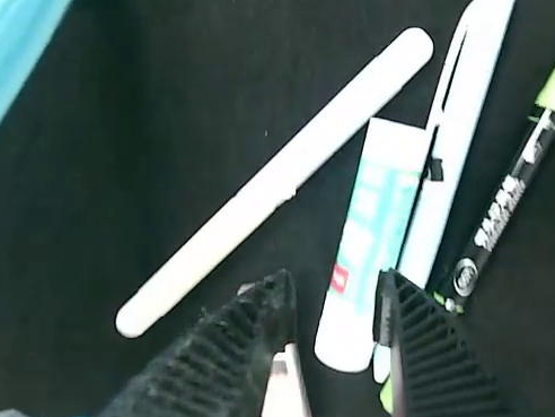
The true length of the white stick at [274, 185], not its pixel size, is 0.146 m.
